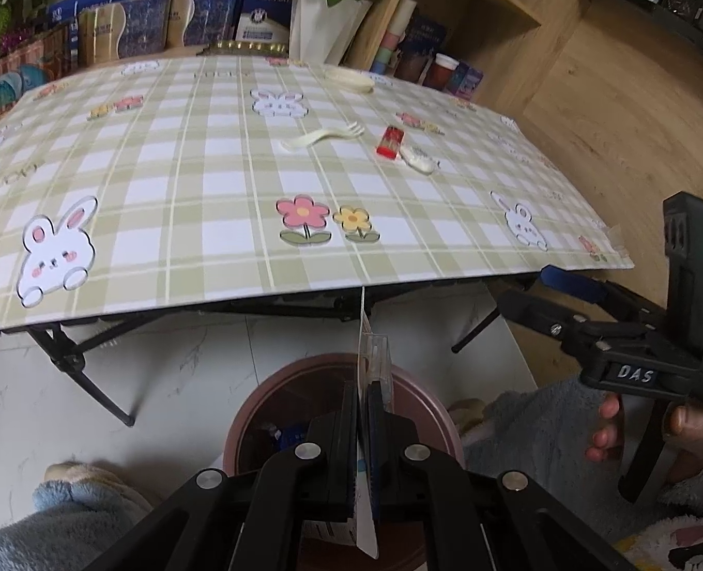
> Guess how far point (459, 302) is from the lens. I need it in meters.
0.961 meters.
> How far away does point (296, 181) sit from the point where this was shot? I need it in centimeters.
26.2 centimeters.
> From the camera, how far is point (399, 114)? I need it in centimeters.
44.9 centimeters.
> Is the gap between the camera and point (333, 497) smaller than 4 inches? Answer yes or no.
Yes.
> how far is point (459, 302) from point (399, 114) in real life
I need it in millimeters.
660 millimeters.
